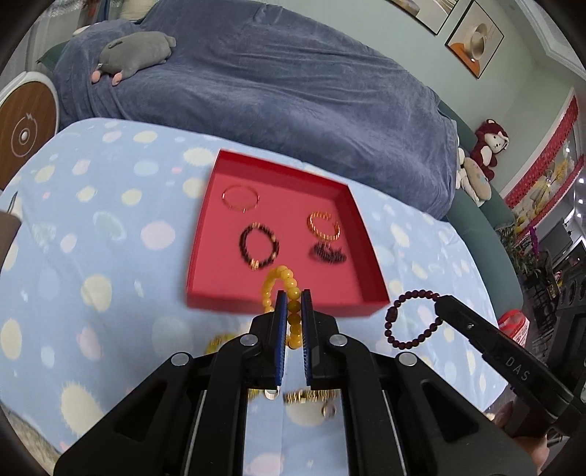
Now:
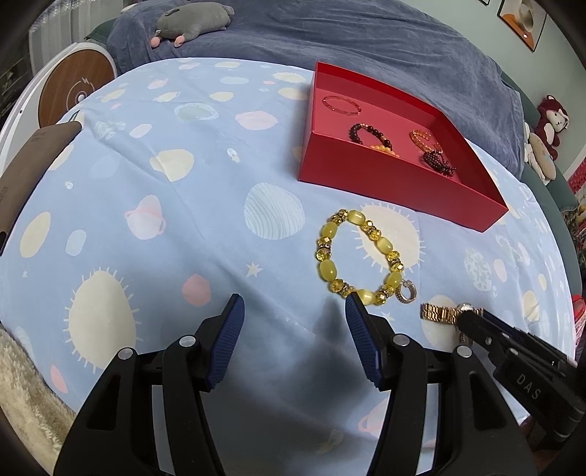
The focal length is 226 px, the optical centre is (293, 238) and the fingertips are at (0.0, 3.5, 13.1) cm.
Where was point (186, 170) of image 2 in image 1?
[107, 303]
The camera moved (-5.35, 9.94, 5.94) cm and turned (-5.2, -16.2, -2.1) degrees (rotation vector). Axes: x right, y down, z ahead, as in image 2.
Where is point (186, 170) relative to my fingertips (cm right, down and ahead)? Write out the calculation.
In image 1: (107, 303)
Lens distortion: too large to triangulate
Estimated depth ≈ 16.7 cm
Right of the camera ≈ -8.9 cm
Down from the camera ≈ -5.6 cm
From the fingertips = (right, down, depth) - fingertips = (-8.9, -5.6, 16.7) - (0.0, 3.5, 13.1) = (-8.9, -9.1, 3.6) cm
Between the fingers? no
